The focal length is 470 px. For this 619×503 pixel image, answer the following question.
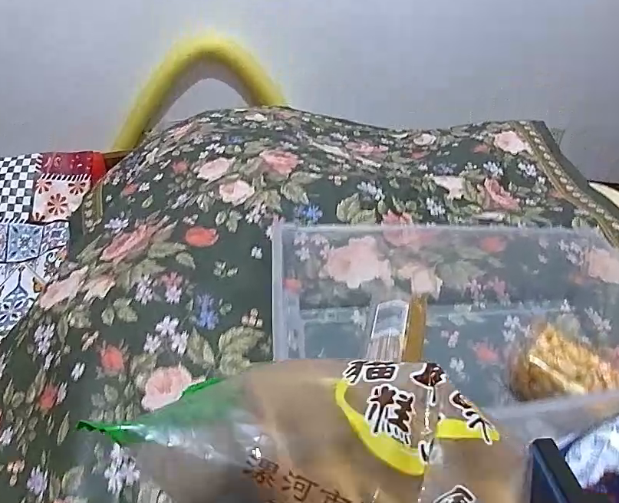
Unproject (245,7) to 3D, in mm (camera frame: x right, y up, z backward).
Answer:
(-210, 698, -1215)

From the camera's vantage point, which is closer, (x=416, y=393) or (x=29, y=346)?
(x=416, y=393)

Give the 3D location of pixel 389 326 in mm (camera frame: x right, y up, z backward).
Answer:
(49, -46, -284)

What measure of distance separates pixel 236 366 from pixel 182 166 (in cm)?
28.2

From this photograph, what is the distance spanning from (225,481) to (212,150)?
1.599ft

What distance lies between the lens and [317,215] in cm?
42.1

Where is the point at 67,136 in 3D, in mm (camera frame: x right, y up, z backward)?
(-764, 379, -1312)

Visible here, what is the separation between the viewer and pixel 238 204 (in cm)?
42.7

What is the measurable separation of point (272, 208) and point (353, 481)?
1.171 feet

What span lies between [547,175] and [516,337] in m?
0.334

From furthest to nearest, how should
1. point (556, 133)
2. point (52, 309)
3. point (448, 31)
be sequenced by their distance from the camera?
point (556, 133) → point (448, 31) → point (52, 309)

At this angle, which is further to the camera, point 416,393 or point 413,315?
point 413,315

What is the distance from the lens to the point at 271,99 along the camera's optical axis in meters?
1.395

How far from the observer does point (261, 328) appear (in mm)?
338

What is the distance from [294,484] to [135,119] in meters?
1.440

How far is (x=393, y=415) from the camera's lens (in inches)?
3.35

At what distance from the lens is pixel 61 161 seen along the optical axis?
0.755 metres

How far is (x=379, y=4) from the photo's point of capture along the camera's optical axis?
1267mm

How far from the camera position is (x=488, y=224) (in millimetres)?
450

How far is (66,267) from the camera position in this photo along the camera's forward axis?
41.4 cm

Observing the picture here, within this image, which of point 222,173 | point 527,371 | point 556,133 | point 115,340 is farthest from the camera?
point 556,133

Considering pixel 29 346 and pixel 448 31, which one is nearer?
pixel 29 346

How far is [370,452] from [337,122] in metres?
0.743
